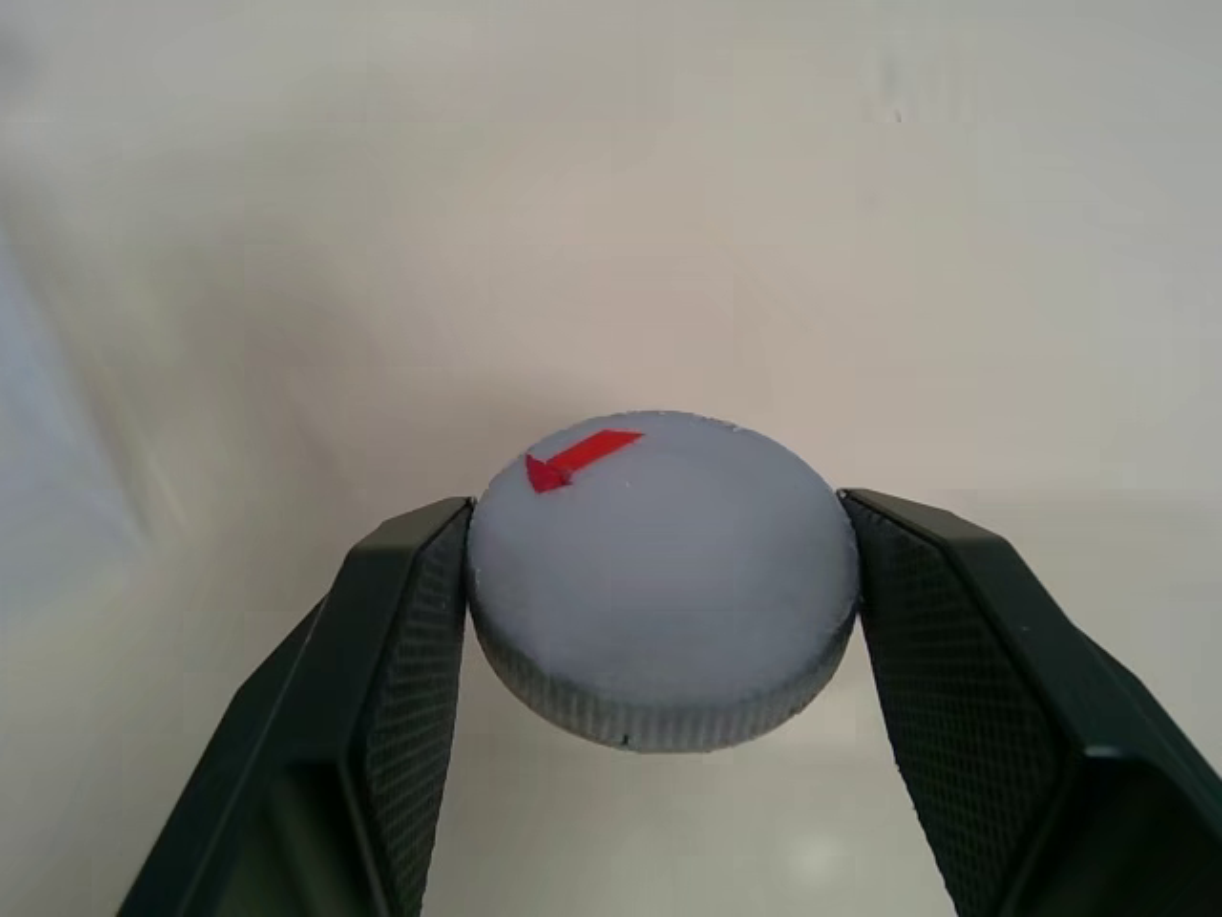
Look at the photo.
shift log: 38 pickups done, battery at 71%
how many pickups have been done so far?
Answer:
38 pickups have been done so far.
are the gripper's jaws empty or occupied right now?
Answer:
occupied
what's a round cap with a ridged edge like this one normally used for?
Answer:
closing a jar or bottle
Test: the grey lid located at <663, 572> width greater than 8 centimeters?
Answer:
no
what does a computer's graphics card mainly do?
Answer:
renders images for the display
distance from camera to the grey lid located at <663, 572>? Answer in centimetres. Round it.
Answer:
9
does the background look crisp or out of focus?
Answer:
soft and out of focus
